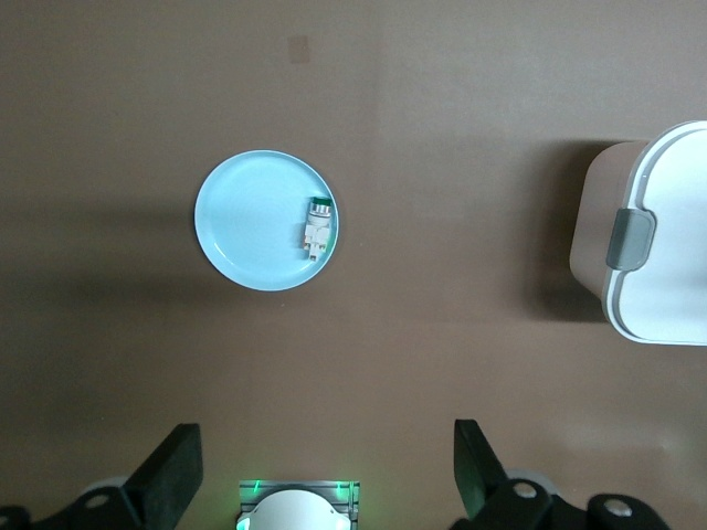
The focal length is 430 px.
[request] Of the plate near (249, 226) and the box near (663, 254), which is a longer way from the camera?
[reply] plate
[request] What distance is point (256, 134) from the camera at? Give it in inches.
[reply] 21.2
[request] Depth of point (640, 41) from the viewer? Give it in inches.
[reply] 20.6
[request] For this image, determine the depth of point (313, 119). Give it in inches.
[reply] 21.1
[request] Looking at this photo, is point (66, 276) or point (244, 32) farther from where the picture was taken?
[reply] point (66, 276)
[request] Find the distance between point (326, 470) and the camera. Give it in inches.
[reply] 27.4
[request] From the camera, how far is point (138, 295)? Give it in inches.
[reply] 23.4
